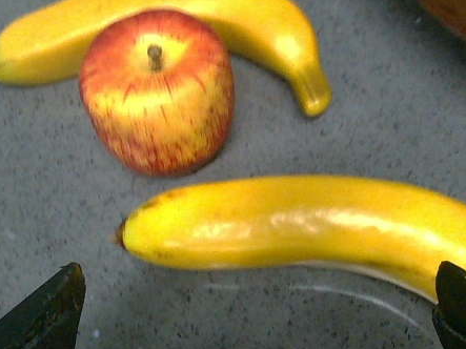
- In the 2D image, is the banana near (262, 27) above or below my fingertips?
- The banana near (262, 27) appears above the fingertips in the 2D image.
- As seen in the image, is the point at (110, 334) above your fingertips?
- No.
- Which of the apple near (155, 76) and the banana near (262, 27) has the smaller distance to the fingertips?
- It would be the apple.
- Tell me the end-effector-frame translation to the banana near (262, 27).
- The gripper should go 0.6 inches right, 1.2 inches up and 5.9 inches forward.
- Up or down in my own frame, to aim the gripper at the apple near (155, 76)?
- In the tool frame, pointing straight at the apple near (155, 76) requires the gripper to move up.
